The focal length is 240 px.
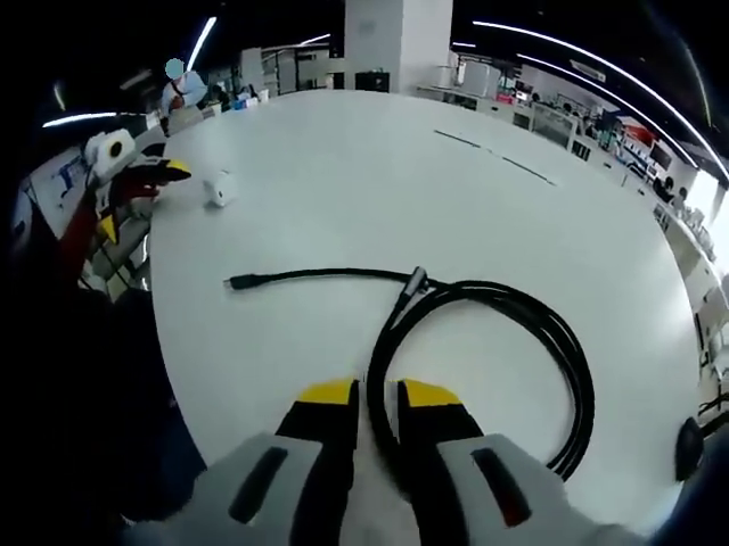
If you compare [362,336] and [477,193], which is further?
[477,193]

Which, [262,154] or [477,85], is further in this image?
[477,85]

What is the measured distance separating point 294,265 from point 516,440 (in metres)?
0.199

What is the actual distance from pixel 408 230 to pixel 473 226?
0.230ft

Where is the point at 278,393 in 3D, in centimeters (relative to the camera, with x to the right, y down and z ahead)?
(-5.5, 6.4, 11.9)

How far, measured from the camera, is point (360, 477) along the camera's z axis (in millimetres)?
91

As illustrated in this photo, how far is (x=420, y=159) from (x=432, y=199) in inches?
5.07

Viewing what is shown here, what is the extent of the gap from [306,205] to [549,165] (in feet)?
1.829

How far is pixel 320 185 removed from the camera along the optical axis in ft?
0.904

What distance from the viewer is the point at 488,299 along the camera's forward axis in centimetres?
16.3

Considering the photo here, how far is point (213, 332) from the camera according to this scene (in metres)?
0.141

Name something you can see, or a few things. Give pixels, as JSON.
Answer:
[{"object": "coiled black Type-C cable", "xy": [490, 341]}]

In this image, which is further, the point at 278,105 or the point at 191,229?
the point at 278,105

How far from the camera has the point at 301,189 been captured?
271mm

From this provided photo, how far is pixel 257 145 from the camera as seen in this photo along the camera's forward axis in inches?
16.70

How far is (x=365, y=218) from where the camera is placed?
0.229m

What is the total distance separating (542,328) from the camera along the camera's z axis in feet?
0.489

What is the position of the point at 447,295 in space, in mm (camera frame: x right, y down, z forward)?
(48, 10, 159)
